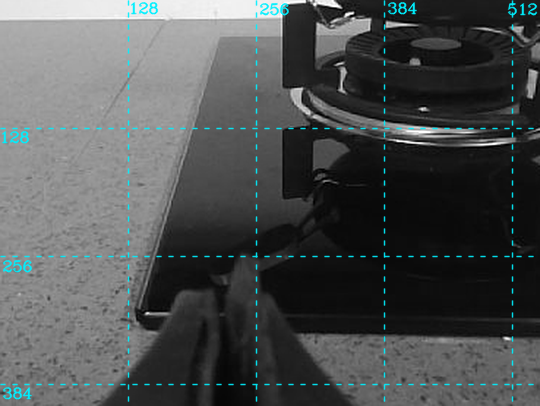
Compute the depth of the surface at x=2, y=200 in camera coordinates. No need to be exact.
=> About 35 cm.
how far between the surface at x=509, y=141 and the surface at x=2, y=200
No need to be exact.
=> About 26 cm.
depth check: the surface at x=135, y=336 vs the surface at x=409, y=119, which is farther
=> The surface at x=409, y=119.
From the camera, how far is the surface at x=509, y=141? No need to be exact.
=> About 38 cm.
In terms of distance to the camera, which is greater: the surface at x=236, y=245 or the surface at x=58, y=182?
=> The surface at x=58, y=182.
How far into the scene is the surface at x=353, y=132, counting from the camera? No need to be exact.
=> About 40 cm.
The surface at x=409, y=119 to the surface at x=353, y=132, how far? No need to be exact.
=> About 3 cm.
